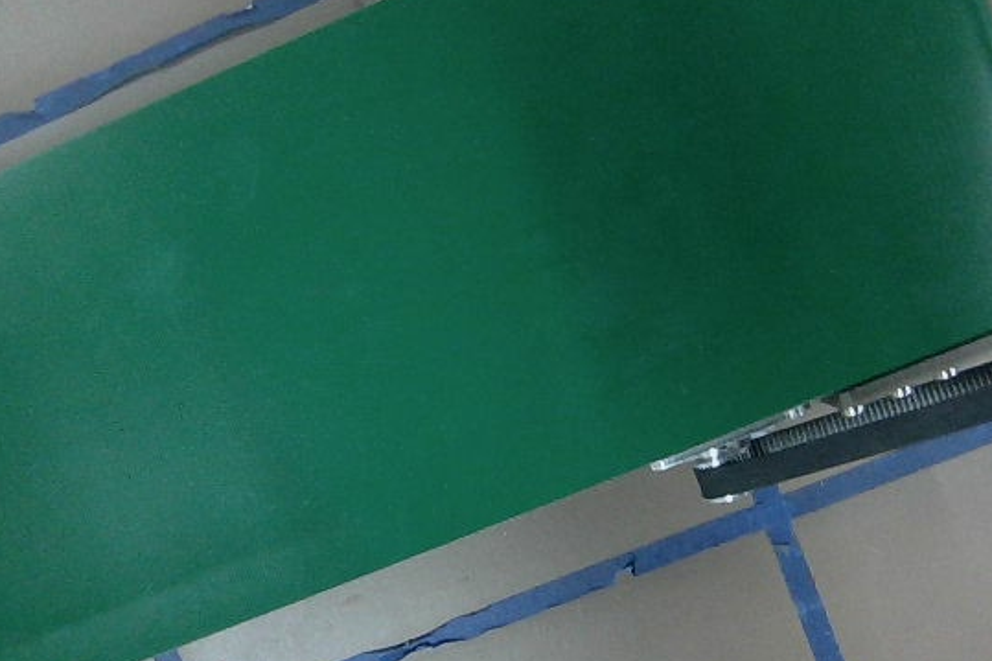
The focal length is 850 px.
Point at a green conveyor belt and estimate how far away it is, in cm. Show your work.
Position in the image: (538, 225)
Edge pixels: (313, 35), (500, 520)
Size in pixels = √((500 − 313)² + (520 − 35)²) = 520 px
Real size ≈ 14.7 cm
Distance from the camera = focal length × real size ÷ size in pixels = 850 × 14.7 ÷ 520 = 24.0 cm
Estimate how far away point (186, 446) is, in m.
0.253
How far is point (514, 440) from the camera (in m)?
0.247
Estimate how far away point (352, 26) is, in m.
0.238
